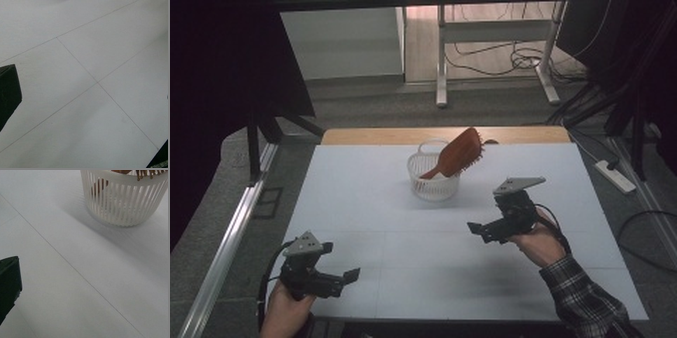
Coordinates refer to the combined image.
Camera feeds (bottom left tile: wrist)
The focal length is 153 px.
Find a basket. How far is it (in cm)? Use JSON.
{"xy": [127, 199], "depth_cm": 19.9}
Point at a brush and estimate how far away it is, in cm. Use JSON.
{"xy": [101, 184], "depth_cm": 19.9}
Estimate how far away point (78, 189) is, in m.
0.315
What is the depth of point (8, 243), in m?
0.259
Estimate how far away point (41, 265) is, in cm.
23.1
